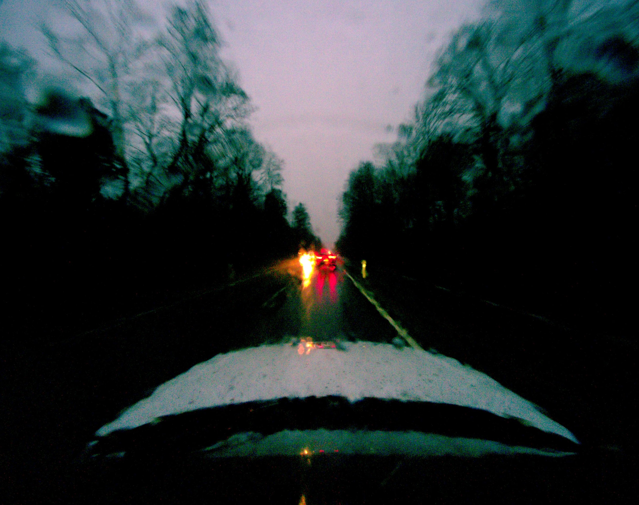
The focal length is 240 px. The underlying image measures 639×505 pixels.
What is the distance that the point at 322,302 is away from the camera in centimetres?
724

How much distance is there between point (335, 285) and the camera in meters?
20.8

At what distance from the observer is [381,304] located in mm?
6715

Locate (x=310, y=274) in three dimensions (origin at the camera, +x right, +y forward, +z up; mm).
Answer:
(-1212, 20827, -1982)

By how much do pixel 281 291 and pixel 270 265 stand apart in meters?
32.7

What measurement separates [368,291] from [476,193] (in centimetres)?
1150

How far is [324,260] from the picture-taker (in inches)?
826

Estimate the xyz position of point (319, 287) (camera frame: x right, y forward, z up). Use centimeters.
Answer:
(-39, 2079, -311)

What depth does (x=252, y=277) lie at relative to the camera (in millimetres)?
17237

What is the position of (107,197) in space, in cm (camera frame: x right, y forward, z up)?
(-1675, 1851, 413)

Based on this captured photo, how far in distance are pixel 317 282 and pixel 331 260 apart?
2.25 m

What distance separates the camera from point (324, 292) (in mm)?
20855

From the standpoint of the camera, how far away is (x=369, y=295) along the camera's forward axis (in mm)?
8332

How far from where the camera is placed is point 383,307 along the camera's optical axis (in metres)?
6.51

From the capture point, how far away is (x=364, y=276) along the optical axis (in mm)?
14995
